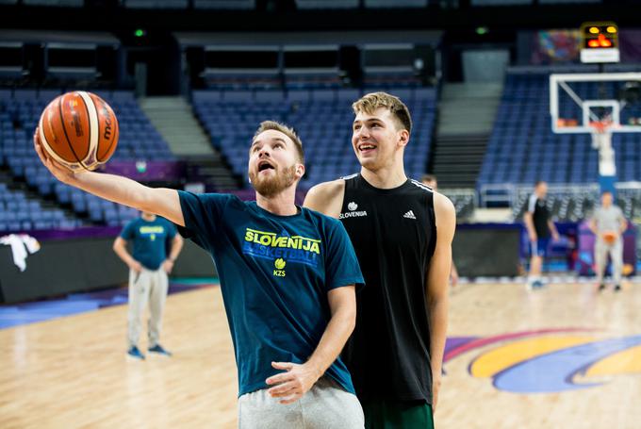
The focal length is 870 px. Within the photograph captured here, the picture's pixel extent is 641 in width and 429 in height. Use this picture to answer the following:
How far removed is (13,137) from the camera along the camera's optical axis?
2562 cm

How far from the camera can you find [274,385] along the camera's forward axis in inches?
111

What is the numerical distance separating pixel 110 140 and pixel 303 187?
71.8 ft

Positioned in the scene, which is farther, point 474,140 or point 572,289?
point 474,140

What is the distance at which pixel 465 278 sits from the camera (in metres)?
18.4

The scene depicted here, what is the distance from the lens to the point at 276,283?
289 centimetres

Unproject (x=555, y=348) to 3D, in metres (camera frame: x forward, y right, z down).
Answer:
(9.55, 2.58, 1.47)

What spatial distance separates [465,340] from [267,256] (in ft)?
25.0

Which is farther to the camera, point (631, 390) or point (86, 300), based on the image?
point (86, 300)

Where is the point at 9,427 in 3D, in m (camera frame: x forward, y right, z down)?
(6.44, -2.30, 1.57)

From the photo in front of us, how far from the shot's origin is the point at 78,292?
16.0m

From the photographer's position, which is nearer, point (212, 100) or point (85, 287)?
point (85, 287)

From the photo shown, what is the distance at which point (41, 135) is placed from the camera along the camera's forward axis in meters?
2.79

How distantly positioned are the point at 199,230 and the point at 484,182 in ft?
73.2

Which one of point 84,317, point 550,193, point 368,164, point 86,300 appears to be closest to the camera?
point 368,164

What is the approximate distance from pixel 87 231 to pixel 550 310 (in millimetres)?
8867

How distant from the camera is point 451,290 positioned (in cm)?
1622

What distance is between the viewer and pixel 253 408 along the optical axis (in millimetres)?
2832

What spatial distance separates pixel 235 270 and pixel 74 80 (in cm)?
3042

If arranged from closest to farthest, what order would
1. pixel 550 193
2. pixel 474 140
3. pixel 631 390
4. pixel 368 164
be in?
pixel 368 164 → pixel 631 390 → pixel 550 193 → pixel 474 140

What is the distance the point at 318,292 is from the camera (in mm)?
2957

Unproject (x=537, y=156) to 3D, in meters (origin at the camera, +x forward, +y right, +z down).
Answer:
(25.70, 6.41, -1.72)

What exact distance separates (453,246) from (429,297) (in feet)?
49.1
